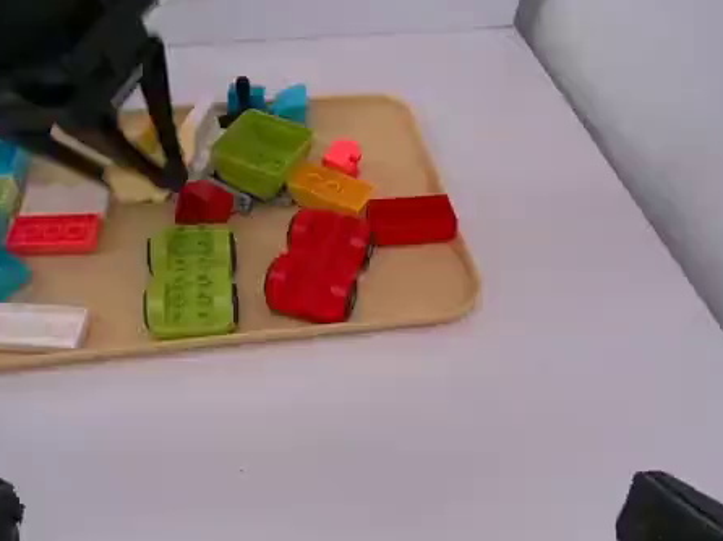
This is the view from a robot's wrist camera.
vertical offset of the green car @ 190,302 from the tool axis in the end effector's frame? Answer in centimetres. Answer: Down: 12.7 centimetres.
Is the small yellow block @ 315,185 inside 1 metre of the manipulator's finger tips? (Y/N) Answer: Y.
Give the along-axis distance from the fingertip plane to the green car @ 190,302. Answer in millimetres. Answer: Approximately 304 millimetres.
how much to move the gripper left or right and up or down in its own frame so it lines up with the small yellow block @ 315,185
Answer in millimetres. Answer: Left: 6 millimetres / down: 80 millimetres.
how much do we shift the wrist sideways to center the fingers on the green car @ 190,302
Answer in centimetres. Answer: Left: 8.8 centimetres.
